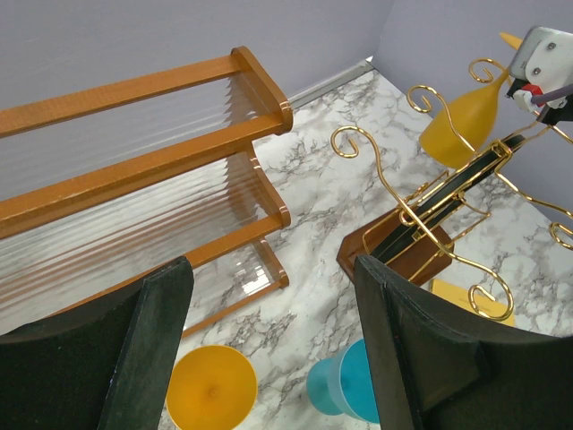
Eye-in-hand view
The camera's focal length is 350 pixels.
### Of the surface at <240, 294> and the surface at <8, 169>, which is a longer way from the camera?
Checking the surface at <240, 294> against the surface at <8, 169>, the farther from the camera turns out to be the surface at <240, 294>.

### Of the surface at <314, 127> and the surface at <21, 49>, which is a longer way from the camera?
Checking the surface at <314, 127> against the surface at <21, 49>, the farther from the camera turns out to be the surface at <314, 127>.

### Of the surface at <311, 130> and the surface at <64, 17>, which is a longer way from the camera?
Checking the surface at <311, 130> against the surface at <64, 17>, the farther from the camera turns out to be the surface at <311, 130>.

